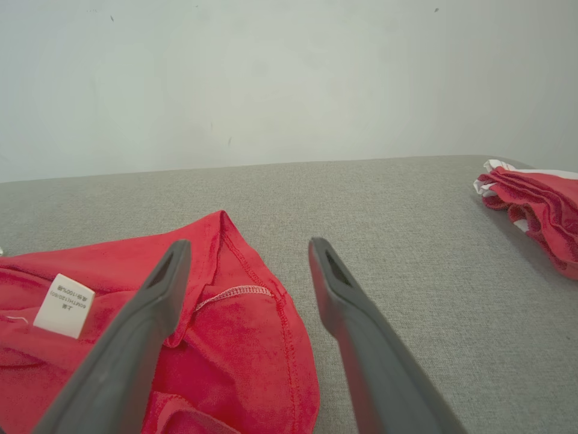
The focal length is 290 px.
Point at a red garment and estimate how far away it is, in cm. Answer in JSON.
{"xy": [233, 383], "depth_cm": 16.8}
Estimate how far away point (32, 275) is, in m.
0.21
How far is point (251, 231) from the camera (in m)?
0.29
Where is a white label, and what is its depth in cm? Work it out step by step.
Position in the image: (62, 312)
Edge pixels: (55, 331), (77, 282)
Span in pixels = √((77 − 55)² + (331 − 282)²) = 54 px
Physical span ≈ 3.1 cm
Distance from the camera = focal length × physical span ÷ span in pixels = 290 × 3.1 ÷ 54 = 16.6 cm
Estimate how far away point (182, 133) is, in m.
0.63
